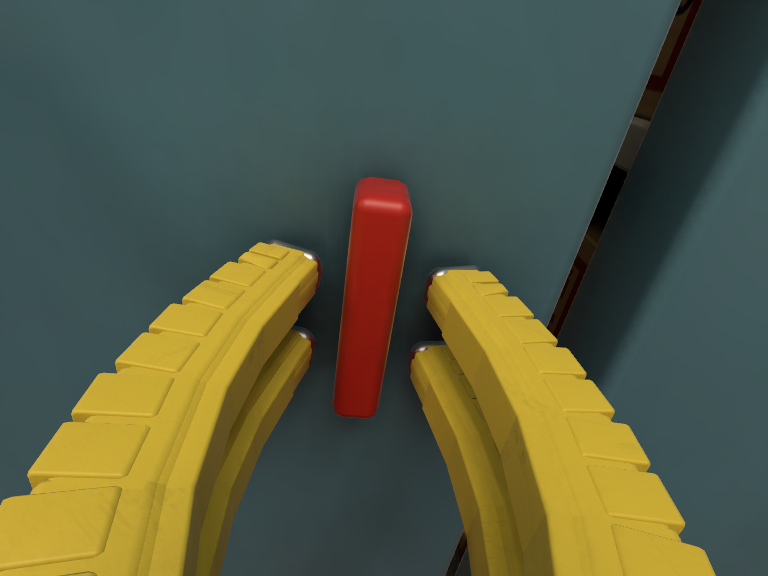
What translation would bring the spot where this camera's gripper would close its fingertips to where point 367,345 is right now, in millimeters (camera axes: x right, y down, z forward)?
(0, 7, -12)

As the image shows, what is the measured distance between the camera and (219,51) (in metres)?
0.115

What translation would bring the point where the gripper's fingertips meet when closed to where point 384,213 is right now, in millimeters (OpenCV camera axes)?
(6, -30, -34)

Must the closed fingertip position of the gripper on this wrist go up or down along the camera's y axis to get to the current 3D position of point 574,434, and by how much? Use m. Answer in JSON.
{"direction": "down", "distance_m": 0.017}

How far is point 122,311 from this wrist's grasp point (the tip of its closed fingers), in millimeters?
88

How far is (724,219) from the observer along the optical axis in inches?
5.59

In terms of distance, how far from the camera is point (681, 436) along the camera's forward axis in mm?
194

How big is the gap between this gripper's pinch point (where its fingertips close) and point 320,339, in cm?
2.6

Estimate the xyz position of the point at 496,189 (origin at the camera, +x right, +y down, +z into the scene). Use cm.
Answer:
(3.5, -3.0, 13.6)

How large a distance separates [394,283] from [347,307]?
0.016 metres

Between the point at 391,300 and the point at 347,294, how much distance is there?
0.013m

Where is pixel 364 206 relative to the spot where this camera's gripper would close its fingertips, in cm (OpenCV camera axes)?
(0.0, -3.2, -3.4)

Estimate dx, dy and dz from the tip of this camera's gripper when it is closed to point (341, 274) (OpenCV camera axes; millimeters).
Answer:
(-9, -15, 3)

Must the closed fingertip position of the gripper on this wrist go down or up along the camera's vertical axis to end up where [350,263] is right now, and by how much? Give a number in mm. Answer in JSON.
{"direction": "up", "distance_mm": 18}

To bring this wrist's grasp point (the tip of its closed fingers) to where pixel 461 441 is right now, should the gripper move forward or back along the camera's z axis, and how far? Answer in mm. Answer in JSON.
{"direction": "back", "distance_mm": 28}

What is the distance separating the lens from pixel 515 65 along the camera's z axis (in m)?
0.118

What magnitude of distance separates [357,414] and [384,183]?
7.7cm

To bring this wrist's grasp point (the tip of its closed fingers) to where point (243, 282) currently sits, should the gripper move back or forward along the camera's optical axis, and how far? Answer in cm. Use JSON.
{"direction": "back", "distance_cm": 3.5}

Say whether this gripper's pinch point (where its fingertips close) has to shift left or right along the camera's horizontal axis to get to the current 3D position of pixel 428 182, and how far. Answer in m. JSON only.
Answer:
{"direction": "right", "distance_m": 0.019}

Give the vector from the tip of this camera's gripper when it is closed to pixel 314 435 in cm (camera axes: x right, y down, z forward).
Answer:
(-2.5, 5.3, 4.3)
